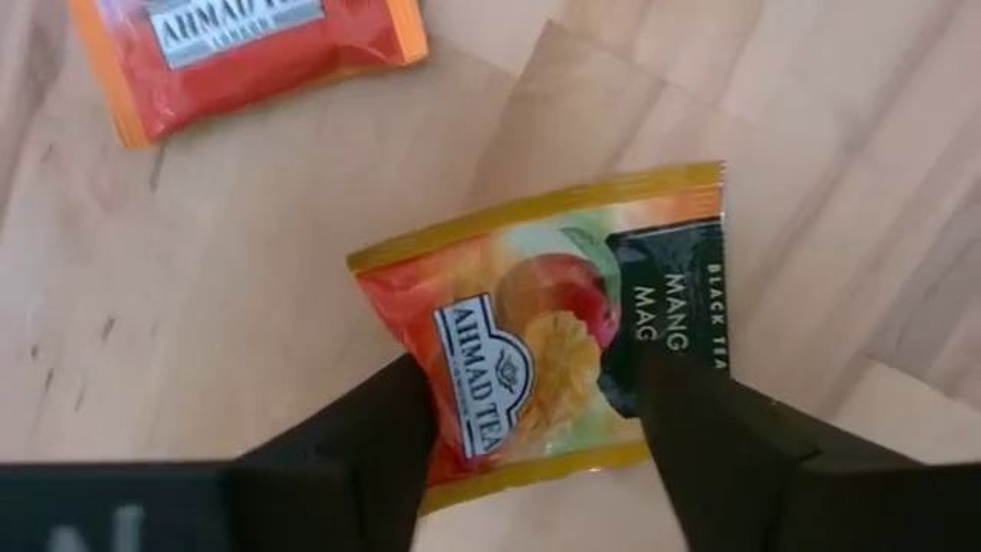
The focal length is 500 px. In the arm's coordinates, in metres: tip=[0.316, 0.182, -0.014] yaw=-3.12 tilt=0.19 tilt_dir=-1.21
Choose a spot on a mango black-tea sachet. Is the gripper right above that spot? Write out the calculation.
Mango black-tea sachet: pixel (552, 322)
Spot straight below the gripper: (540, 367)
Offset right in the picture ~ 0.002 m
Offset up in the picture ~ 0.013 m
Picture right, in the arm's axes = (cos(yaw), sin(yaw)) = (cos(-3.12), sin(-3.12)) = (-1.000, -0.022)
Picture up, in the arm's axes = (-sin(yaw), cos(yaw)) = (0.022, -1.000)
Move = offset right * picture right + offset up * picture up = 0.002 * (-1.000, -0.022) + 0.013 * (0.022, -1.000) = (-0.002, -0.013) m
New position = tip + move = (0.316, 0.182) + (-0.002, -0.013) = (0.314, 0.169) m
Distance to move = sqrt((-0.002)**2 + (-0.013)**2) = 0.013 m
Lined up (within 0.02 m)? 0.013 < 0.02, so yes
